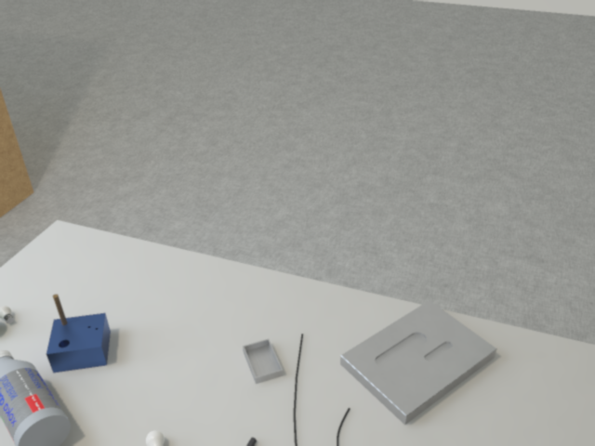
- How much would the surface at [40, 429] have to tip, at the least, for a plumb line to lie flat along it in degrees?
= 0
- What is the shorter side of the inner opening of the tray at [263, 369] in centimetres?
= 3.7
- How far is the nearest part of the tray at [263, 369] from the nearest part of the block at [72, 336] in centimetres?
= 20.0
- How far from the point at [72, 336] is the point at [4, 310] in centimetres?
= 16.1
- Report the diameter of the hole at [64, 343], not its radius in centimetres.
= 1.6
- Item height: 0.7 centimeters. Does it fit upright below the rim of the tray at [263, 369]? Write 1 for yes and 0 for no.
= 1
